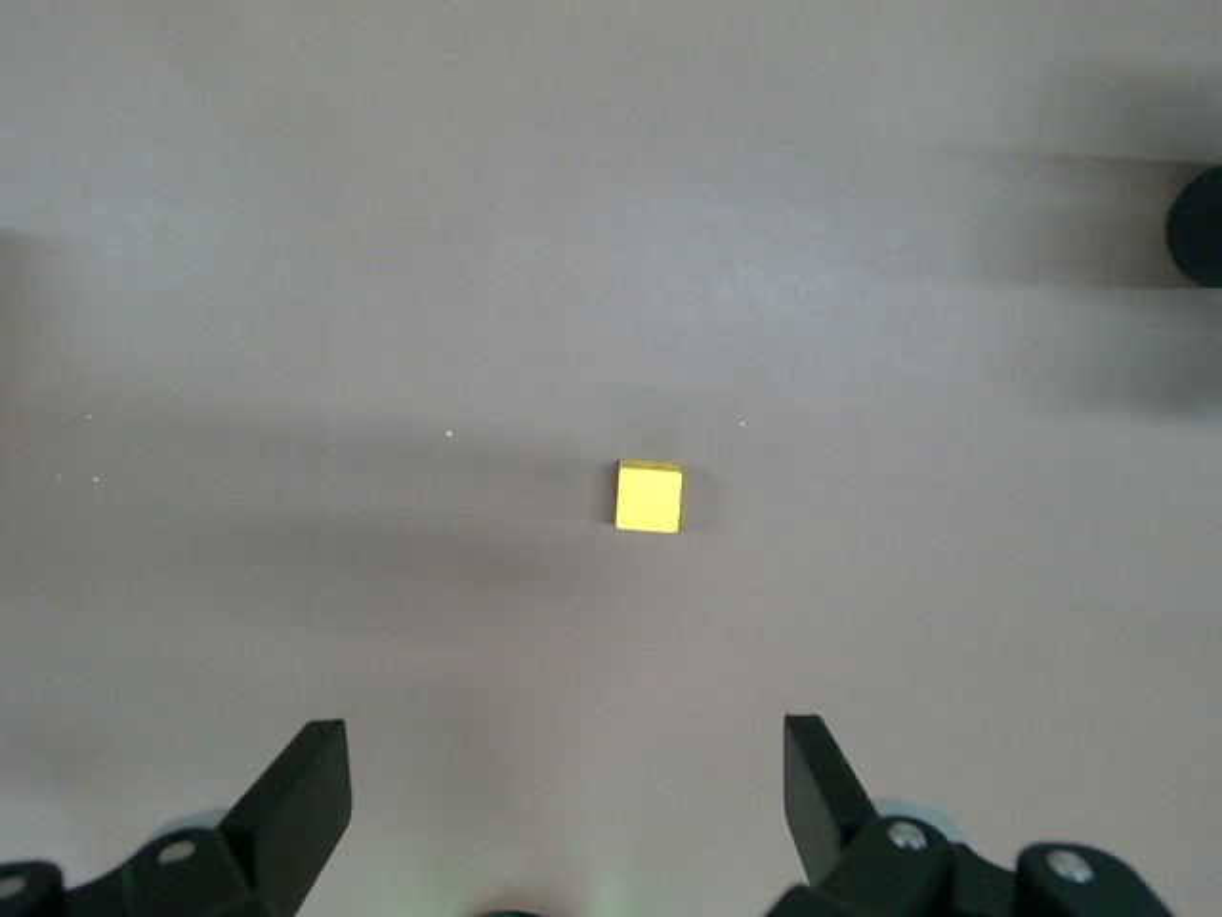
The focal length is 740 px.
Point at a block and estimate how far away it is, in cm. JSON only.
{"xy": [648, 497], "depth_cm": 58.5}
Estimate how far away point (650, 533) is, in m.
0.636
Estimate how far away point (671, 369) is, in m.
0.613
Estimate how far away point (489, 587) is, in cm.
64.8
